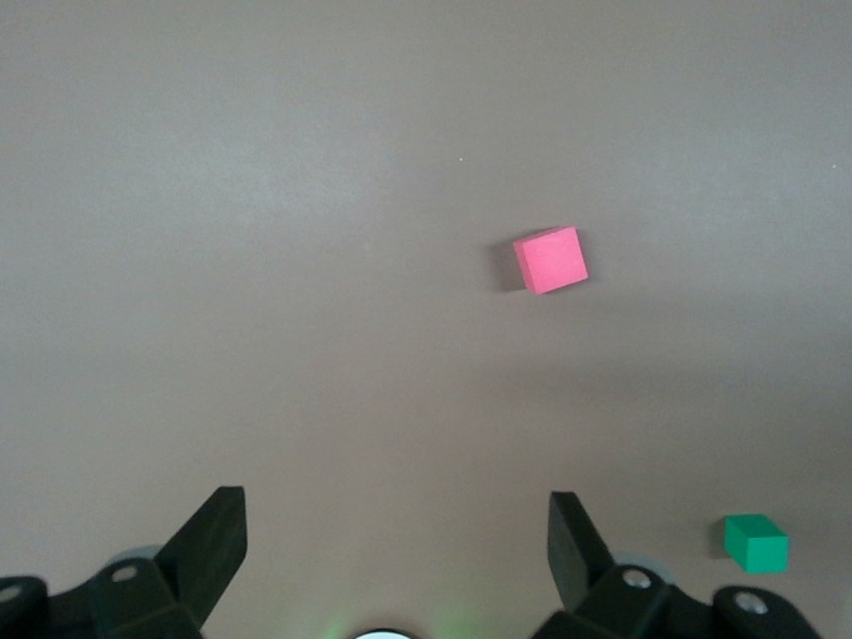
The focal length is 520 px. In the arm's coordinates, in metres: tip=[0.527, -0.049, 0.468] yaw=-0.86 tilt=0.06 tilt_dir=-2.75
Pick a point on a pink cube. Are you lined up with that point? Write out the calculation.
Pink cube: pixel (551, 260)
Spot straight below the gripper: (428, 321)
Error right in the image: about 0.136 m
Error up in the image: about 0.073 m
Image right, in the arm's axes = (cos(yaw), sin(yaw)) = (cos(-0.86), sin(-0.86)) = (0.652, -0.758)
Image up, in the arm's axes = (-sin(yaw), cos(yaw)) = (0.758, 0.652)
Move = error right * image right + error up * image up = 0.136 * (0.652, -0.758) + 0.073 * (0.758, 0.652) = (0.144, -0.055) m
Target = tip + move = (0.527, -0.049) + (0.144, -0.055) = (0.671, -0.104) m
Length of the move = sqrt(0.144^2 + (-0.055)^2) = 0.154 m
Lined up (within 0.02 m)? 0.154 >= 0.02, so no
